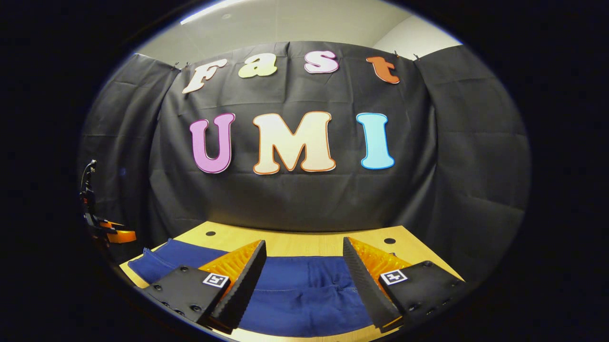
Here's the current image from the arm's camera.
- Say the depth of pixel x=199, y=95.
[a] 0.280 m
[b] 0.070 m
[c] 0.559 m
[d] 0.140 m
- [c] 0.559 m
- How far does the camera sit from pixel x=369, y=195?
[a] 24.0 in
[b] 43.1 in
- [a] 24.0 in
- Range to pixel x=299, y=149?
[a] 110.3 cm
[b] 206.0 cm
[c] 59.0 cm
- [c] 59.0 cm
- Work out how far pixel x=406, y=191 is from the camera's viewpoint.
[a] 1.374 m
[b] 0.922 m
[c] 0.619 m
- [c] 0.619 m
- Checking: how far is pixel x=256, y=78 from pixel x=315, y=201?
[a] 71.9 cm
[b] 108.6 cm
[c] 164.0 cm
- [a] 71.9 cm
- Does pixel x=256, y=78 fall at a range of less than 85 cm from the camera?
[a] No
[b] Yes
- [b] Yes
